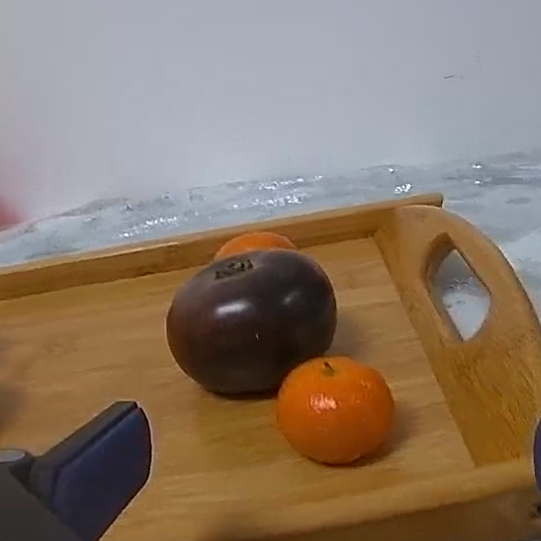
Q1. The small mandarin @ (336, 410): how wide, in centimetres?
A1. 3.9 centimetres

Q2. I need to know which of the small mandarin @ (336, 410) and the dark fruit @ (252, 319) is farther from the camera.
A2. The dark fruit

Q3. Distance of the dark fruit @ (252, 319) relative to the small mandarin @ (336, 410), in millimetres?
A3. 55 millimetres

